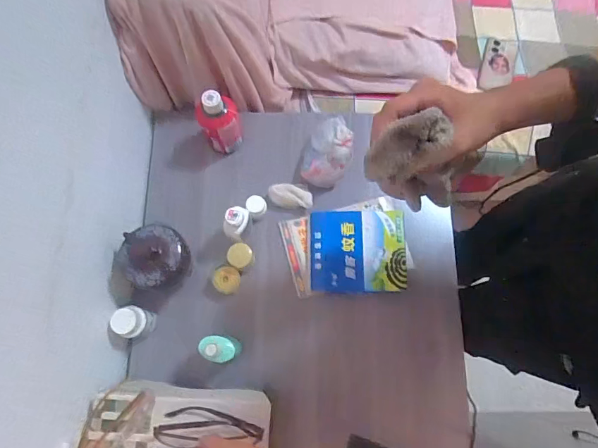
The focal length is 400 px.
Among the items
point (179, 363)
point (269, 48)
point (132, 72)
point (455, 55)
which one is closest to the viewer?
point (179, 363)

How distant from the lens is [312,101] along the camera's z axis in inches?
38.23

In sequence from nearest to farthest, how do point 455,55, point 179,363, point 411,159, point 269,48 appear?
point 411,159 → point 179,363 → point 269,48 → point 455,55

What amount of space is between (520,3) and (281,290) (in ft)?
3.605

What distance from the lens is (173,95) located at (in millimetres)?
768

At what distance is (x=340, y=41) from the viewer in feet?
3.000

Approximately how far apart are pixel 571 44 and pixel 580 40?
0.141ft

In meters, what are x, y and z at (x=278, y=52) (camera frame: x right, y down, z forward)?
(-0.047, -0.388, 0.914)

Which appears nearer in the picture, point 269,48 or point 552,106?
point 552,106

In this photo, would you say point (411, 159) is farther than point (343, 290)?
No

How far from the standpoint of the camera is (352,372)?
2.236ft

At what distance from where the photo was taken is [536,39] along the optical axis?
1101mm

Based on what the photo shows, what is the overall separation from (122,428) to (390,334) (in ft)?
1.412

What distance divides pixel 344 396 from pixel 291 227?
0.982 ft

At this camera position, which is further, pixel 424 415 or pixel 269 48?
pixel 269 48

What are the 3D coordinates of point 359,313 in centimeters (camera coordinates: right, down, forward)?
(10.4, 15.4, 69.8)

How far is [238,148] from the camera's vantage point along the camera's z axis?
79.7cm

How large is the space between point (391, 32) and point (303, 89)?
0.233m

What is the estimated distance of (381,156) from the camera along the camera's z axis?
37.0cm

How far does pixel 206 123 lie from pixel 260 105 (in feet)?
0.480

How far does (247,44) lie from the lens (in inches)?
29.61

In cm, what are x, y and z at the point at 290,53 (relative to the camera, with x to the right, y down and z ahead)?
(-1.8, -38.8, 92.2)

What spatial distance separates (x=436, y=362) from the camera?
0.692 metres
